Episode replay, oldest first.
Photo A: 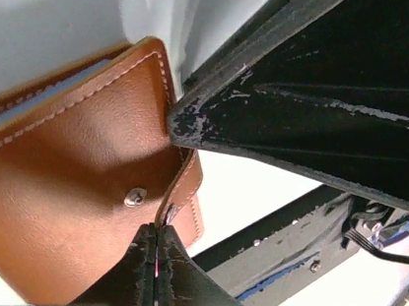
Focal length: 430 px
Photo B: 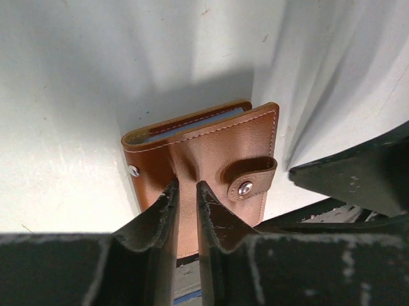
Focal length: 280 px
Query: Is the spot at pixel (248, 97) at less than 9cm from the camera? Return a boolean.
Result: false
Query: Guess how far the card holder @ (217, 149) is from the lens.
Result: roughly 14.8cm
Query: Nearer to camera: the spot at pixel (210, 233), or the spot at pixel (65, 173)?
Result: the spot at pixel (210, 233)
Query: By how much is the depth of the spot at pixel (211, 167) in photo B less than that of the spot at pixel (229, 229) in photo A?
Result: 9.1cm
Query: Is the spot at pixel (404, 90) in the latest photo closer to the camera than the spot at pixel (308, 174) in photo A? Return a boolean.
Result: false
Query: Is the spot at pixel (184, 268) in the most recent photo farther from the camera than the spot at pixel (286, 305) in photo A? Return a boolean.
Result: false
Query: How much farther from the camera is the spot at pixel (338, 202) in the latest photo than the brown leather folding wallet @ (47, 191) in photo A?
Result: 17.5cm
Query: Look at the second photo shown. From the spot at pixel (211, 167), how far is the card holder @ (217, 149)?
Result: roughly 1.2cm
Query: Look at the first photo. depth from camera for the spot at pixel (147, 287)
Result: roughly 8.8cm
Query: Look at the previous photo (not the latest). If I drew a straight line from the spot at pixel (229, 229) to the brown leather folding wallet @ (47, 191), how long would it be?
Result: roughly 14.0cm
